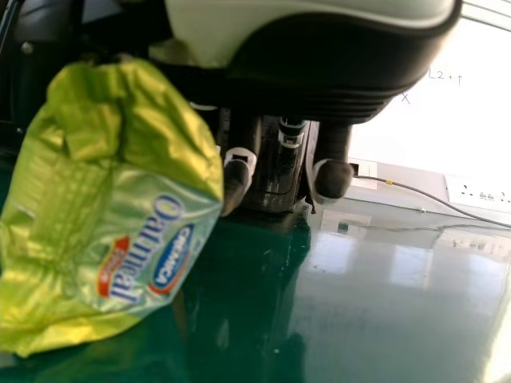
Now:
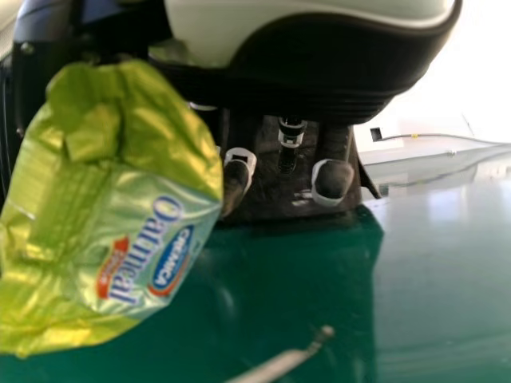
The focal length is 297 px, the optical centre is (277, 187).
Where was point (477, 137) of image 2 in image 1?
[452, 204]
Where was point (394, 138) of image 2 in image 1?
[369, 179]
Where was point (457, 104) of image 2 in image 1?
[442, 166]
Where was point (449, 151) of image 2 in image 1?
[418, 208]
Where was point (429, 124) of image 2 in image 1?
[407, 177]
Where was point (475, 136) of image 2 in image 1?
[450, 202]
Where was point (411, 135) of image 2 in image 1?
[386, 181]
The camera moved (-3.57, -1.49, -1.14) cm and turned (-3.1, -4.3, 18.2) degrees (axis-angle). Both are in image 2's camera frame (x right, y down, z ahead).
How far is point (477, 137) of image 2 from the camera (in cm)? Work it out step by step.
Match in image 1: (452, 204)
Lens distortion: too large to triangulate
Estimated depth ≈ 66.5 cm
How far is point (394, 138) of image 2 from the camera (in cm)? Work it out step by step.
Match in image 1: (369, 179)
Lens distortion: too large to triangulate
Estimated depth ≈ 73.4 cm
